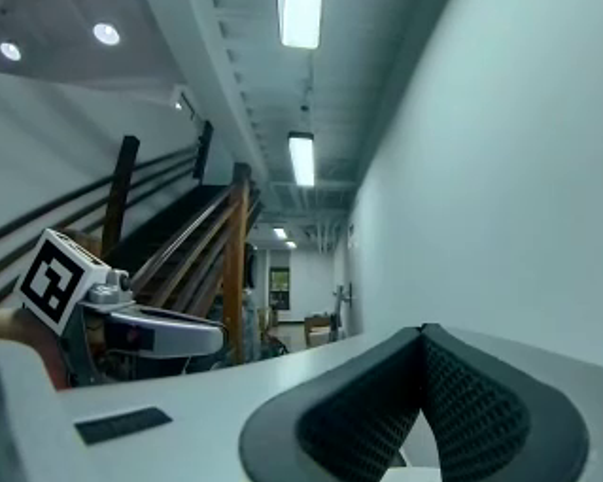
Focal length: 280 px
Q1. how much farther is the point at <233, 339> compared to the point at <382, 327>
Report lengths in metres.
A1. Close to 0.89 m.

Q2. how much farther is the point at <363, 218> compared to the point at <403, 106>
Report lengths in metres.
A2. Close to 1.32 m.

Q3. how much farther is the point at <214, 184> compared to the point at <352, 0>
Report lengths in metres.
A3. Close to 3.54 m.

